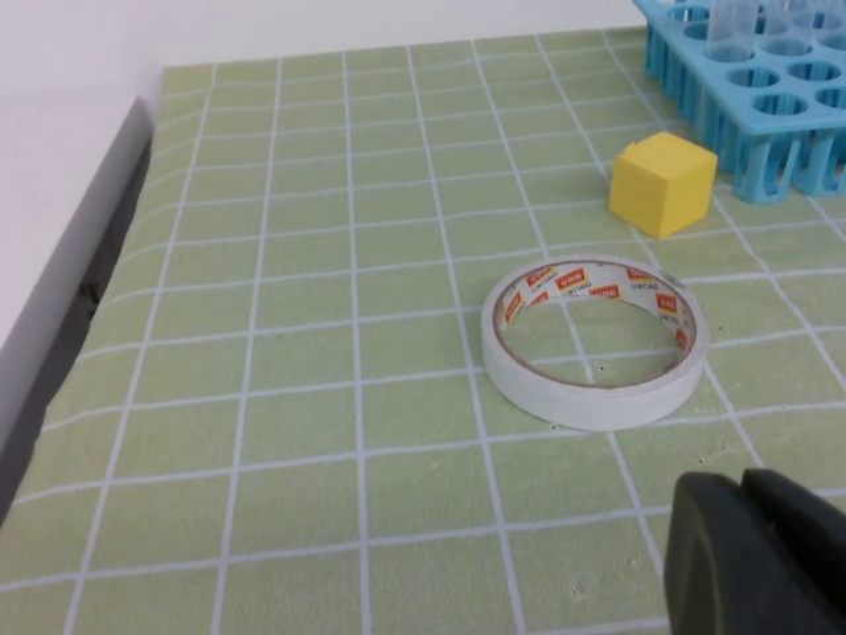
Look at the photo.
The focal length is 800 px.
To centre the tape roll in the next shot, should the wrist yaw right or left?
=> Right
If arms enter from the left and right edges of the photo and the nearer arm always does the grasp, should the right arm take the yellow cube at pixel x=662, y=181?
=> Yes
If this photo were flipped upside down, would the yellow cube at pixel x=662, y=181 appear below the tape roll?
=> Yes
